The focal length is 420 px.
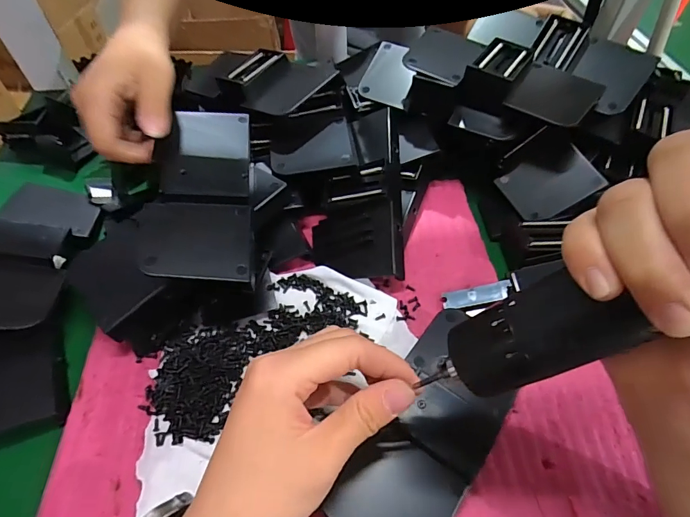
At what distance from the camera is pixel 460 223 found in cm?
37.7

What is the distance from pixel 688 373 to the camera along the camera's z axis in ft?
0.443

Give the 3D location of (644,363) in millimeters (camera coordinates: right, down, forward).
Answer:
(109, 38, 146)

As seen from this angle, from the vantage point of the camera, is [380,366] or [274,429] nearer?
[274,429]

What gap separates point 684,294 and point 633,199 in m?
0.031

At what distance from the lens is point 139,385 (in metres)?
0.295

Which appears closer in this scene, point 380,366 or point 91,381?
point 380,366

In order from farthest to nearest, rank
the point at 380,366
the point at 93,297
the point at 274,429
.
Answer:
the point at 93,297 → the point at 380,366 → the point at 274,429

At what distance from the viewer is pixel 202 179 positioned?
11.89 inches

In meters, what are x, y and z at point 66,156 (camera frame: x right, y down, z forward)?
(-0.280, -0.103, 0.432)

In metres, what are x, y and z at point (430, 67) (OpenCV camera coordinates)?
(0.075, -0.166, 0.358)

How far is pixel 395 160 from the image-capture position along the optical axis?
1.201ft

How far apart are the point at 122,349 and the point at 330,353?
0.191 metres

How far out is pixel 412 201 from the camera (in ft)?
1.217

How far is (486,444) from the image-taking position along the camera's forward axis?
250 millimetres

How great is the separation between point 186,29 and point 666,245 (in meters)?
1.570

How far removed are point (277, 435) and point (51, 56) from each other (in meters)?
0.558

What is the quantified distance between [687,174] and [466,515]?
220 mm

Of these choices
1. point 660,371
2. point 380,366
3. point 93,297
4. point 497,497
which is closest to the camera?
point 660,371

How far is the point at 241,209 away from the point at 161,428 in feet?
0.510

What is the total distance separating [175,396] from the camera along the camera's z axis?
27.9 cm

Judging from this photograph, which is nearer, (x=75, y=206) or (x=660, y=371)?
(x=660, y=371)

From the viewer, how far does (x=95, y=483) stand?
25.7 cm
